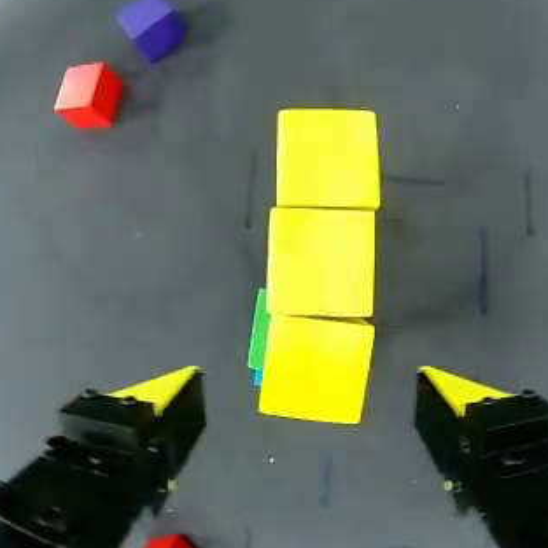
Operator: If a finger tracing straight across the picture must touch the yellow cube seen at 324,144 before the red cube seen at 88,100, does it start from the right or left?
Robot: right
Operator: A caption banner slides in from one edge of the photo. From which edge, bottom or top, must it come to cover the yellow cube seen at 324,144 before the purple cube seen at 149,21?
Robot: bottom
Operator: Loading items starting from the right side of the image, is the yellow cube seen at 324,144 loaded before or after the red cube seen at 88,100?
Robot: before
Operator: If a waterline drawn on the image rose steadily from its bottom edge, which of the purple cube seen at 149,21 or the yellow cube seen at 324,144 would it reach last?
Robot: the purple cube
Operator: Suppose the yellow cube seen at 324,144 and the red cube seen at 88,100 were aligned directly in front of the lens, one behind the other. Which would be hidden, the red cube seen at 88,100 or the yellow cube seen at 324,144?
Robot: the red cube
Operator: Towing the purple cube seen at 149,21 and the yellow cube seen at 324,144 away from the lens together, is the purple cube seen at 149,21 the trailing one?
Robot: no
